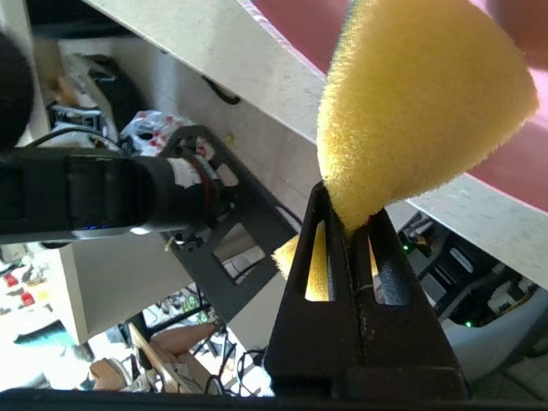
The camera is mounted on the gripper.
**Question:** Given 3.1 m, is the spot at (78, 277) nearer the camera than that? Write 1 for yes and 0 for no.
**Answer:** 1

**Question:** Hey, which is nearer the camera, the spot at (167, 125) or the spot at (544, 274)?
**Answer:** the spot at (544, 274)

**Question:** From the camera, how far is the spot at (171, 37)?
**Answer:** approximately 0.40 m

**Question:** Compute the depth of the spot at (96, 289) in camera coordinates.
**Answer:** approximately 1.42 m

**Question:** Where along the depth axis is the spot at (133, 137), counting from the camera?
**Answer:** approximately 1.83 m

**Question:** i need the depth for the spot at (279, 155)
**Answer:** approximately 1.60 m

